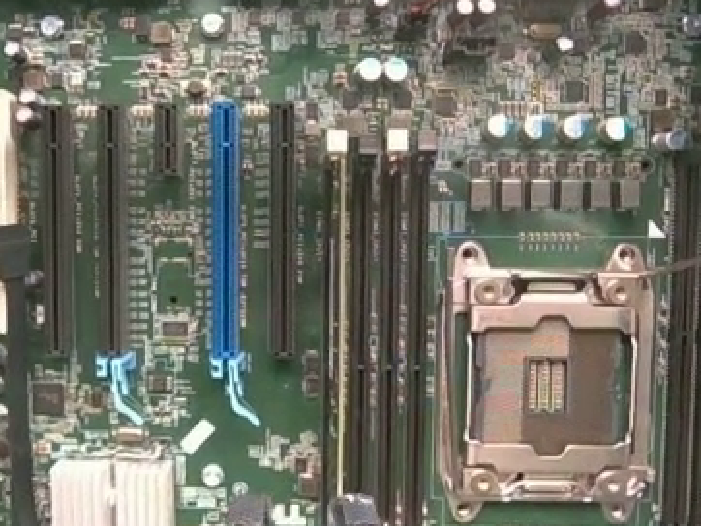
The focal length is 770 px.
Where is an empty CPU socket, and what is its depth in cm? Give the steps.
Position in the image: (547, 385)
Endpoints: (543, 500), (546, 270)
Size in the image = √((546 - 543)² + (500 - 270)²) = 230 px
Real size ≈ 8.5 cm
Distance = focal length · real size / size in the image = 770 · 8.5 / 230 = 28.5 cm
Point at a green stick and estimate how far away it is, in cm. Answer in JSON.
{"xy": [335, 356], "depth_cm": 27.8}
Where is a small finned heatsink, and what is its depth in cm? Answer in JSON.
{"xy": [111, 513], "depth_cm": 28.1}
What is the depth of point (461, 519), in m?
0.282
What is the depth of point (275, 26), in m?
0.276
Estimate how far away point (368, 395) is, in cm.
28.0
